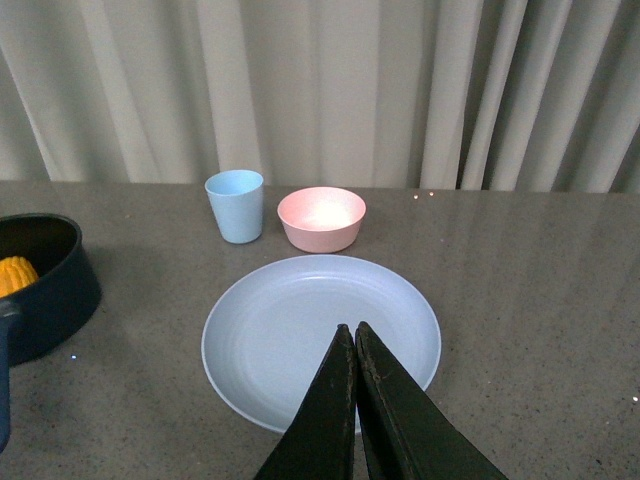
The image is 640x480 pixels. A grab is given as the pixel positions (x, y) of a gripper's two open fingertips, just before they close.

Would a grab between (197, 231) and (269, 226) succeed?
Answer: No

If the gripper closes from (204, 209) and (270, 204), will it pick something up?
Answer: Yes

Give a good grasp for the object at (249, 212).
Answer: [[204, 214], [270, 207]]

